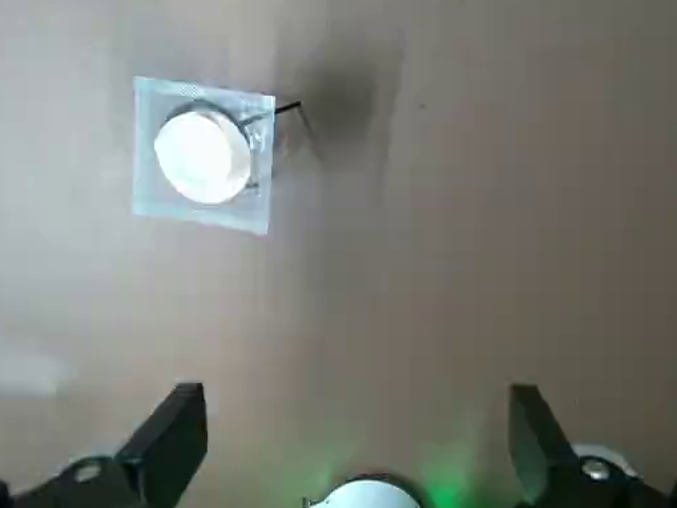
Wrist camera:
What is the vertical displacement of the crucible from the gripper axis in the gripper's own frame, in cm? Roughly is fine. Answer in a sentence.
In the wrist camera image, the vertical offset of the crucible from the gripper's pointing line is 7 centimeters up.
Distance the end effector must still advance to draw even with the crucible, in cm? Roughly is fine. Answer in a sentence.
Counting only the direction the gripper points, the crucible is ahead of the jaw tips by 30 centimeters.
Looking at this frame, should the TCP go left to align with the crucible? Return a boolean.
True
